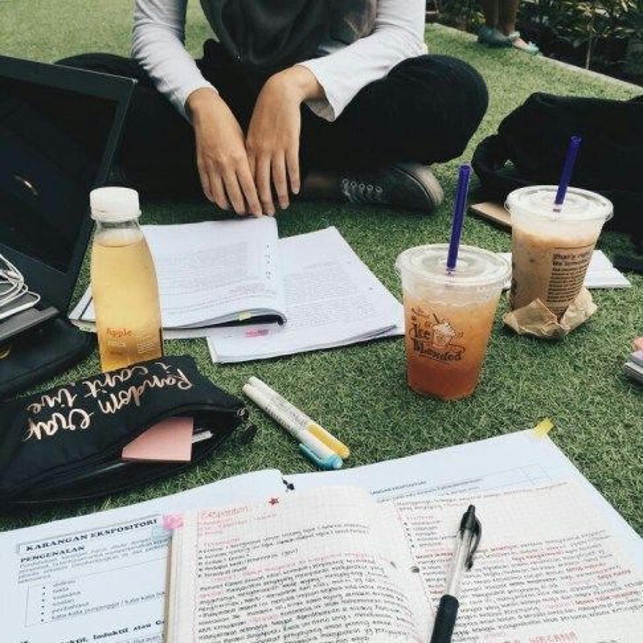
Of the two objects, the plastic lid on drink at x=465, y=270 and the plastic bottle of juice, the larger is the plastic bottle of juice.
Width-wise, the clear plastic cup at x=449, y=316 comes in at 0.080 m.
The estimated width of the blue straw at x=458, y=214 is 0.008 m.
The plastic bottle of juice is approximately 0.057 m in width.
